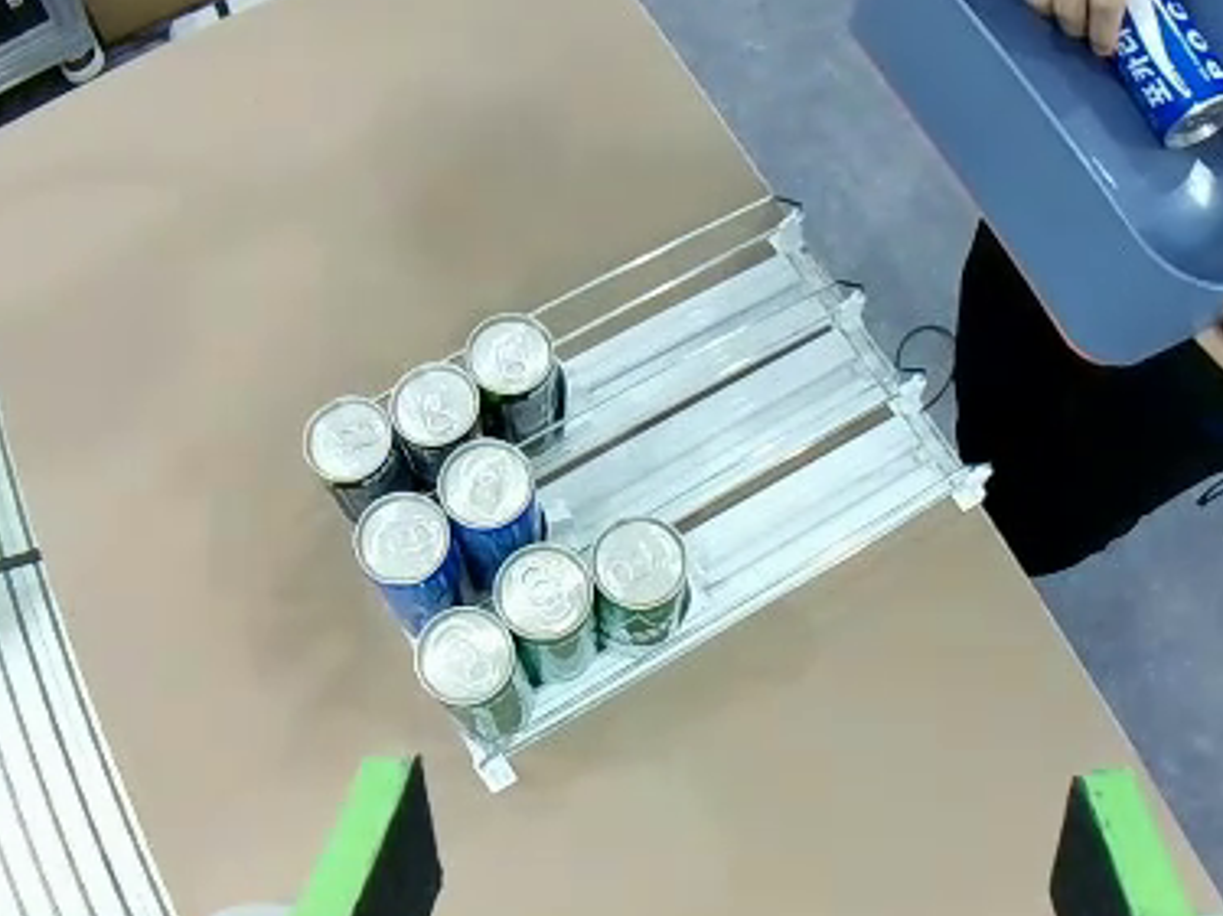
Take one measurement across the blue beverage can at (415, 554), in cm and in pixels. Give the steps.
Physical size ≈ 4.9 cm
Endpoints: (373, 583), (449, 532)
Apparent size = √((449 - 373)² + (583 - 532)²) = 92 px
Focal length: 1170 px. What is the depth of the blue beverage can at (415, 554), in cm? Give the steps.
Distance from the camera = focal length · physical size / apparent size = 1170 · 4.9 / 92 = 62.3 cm
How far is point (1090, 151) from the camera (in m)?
0.614
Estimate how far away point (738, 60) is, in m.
2.012
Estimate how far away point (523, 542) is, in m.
0.649
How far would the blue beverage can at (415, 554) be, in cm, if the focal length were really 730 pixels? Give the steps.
Distance from the camera = focal length · physical size / apparent size = 730 · 4.9 / 92 = 38.9 cm
